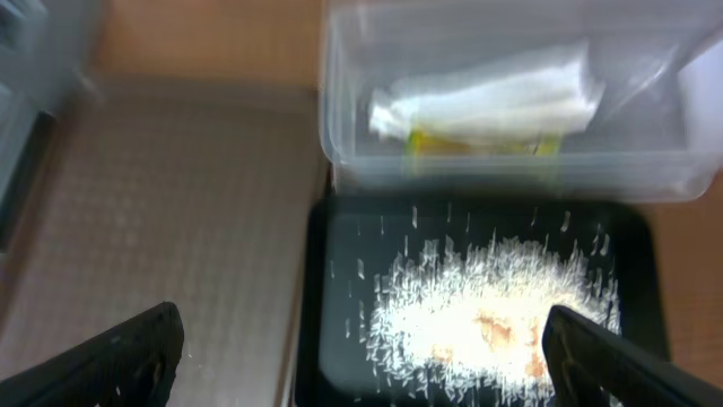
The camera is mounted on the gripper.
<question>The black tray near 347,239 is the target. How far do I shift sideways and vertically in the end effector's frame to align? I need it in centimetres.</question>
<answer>It's 1.1 centimetres left and 10.0 centimetres down.</answer>
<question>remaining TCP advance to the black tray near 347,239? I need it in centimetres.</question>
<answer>Approximately 22.2 centimetres.</answer>
